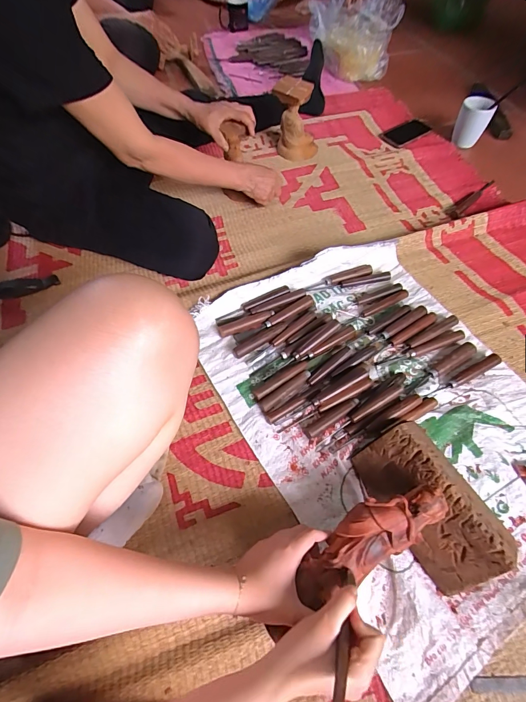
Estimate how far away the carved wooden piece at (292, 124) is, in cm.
91.7
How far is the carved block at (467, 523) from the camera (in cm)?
48.6
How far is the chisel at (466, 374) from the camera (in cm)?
61.0
